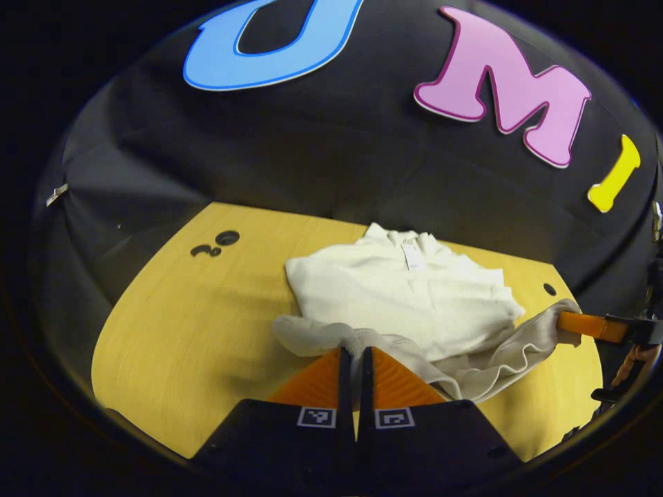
measured depth of the spot at pixel [512, 194] (millimetres) = 314
shallower of the spot at pixel [308, 144] and the spot at pixel [408, 208] = spot at pixel [308, 144]
farther from lens, the spot at pixel [224, 255] or the spot at pixel [228, 306] = spot at pixel [224, 255]
